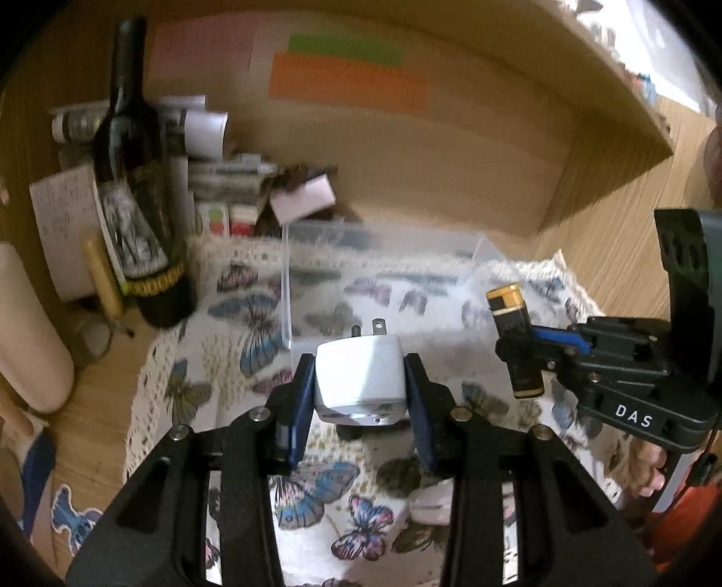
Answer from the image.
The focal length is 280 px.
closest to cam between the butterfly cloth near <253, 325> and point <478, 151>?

the butterfly cloth near <253, 325>

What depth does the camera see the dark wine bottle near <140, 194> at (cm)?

15.1 cm

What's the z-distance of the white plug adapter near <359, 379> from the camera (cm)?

9.9 cm

